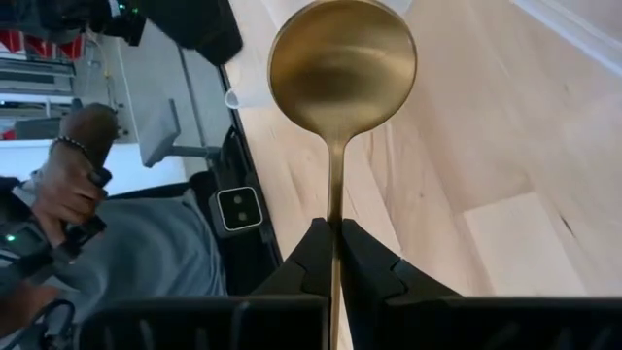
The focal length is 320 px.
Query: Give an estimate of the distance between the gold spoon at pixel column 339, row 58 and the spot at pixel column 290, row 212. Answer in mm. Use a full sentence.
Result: The 3D distance between the gold spoon at pixel column 339, row 58 and the spot at pixel column 290, row 212 comes to 238 millimetres.
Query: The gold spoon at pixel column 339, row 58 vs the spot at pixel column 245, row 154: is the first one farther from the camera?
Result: no
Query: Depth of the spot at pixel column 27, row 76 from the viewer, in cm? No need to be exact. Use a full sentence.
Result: Looking through the camera, the spot at pixel column 27, row 76 is about 304 centimetres away.
